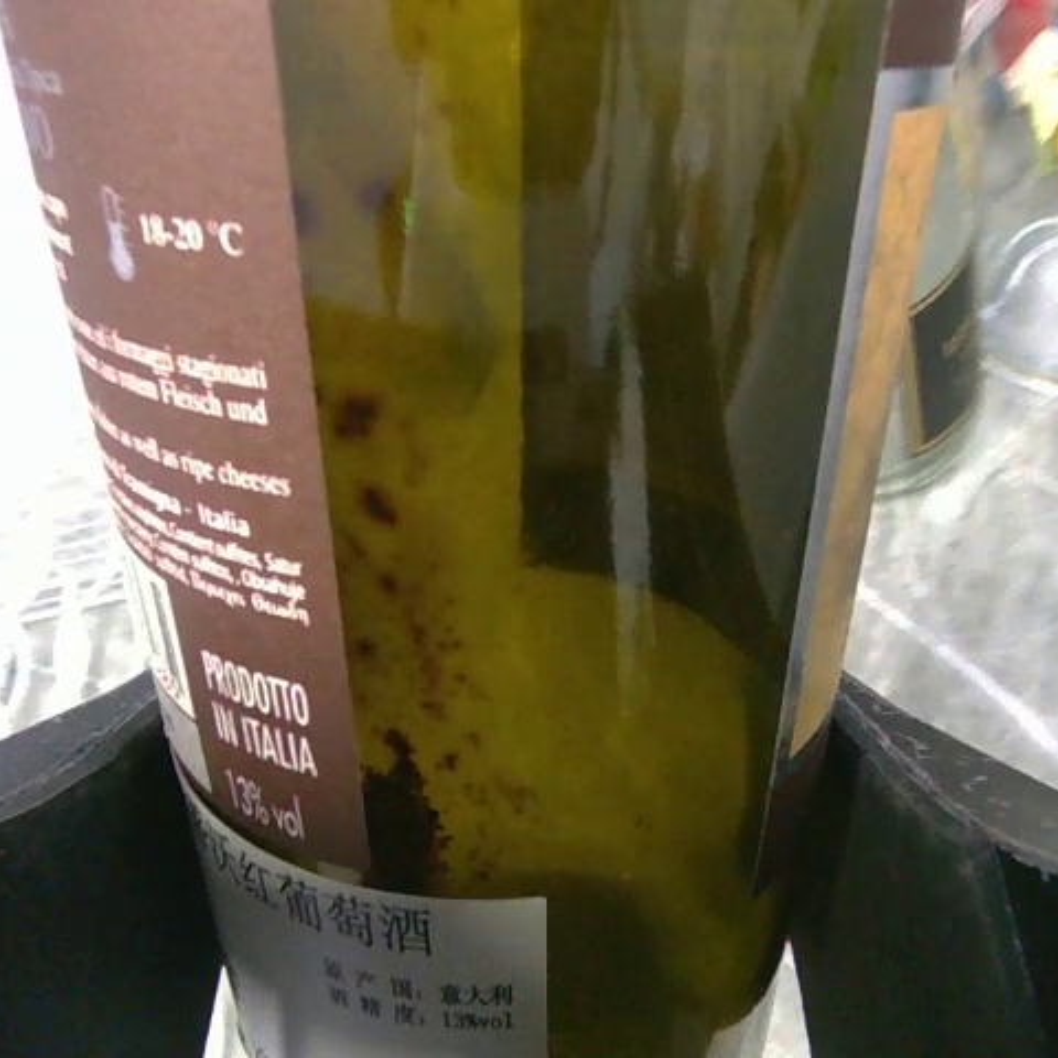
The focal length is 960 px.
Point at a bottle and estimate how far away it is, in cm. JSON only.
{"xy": [457, 236], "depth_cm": 5.6}
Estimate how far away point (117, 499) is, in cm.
7.6
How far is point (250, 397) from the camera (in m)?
0.061
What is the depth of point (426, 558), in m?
0.066
